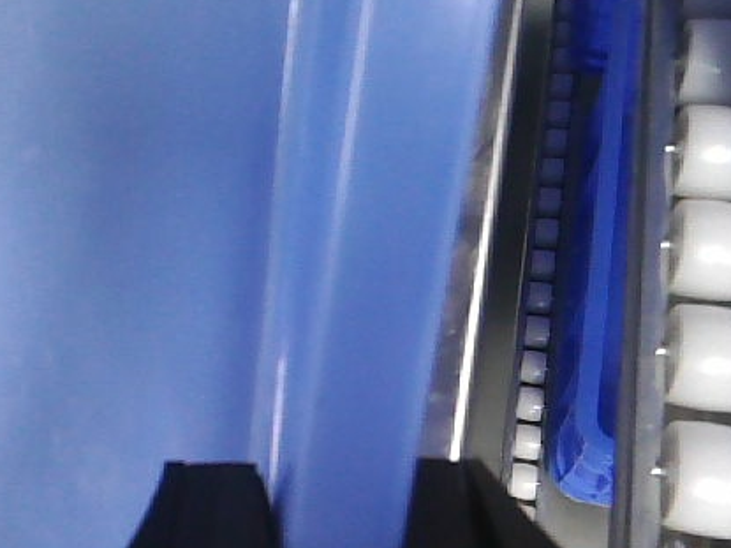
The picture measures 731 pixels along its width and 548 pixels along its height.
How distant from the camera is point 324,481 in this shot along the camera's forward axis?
0.306 feet

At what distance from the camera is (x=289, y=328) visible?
0.091m

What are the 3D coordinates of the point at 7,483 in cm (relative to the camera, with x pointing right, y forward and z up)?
(-9.9, 23.8, -5.8)

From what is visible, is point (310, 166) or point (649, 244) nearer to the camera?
point (310, 166)

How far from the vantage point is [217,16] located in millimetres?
270

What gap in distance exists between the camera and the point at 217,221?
0.846ft

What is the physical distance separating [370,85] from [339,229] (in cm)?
1.3

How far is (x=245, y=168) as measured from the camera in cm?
26.2

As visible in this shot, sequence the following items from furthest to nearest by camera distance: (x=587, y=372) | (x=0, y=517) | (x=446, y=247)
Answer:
(x=587, y=372) → (x=0, y=517) → (x=446, y=247)

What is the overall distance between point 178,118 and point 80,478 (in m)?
0.109

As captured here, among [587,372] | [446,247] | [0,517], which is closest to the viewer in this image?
[446,247]

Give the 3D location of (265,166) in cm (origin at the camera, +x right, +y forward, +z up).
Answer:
(-3.0, 26.2, 3.2)

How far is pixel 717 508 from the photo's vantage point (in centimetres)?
24.4

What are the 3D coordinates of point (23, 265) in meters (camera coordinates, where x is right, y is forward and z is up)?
(-0.100, 0.251, 0.003)

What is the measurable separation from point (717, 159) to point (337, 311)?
22.8 centimetres

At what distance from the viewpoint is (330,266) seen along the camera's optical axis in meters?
0.082

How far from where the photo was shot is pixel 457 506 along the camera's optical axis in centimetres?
10.6

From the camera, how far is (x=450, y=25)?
0.245 feet

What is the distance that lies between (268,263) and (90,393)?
62 mm

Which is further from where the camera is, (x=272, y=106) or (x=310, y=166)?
(x=272, y=106)

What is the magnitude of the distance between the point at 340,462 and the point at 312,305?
0.018 metres

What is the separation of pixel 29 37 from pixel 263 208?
0.087 metres

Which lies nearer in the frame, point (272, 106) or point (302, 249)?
point (302, 249)
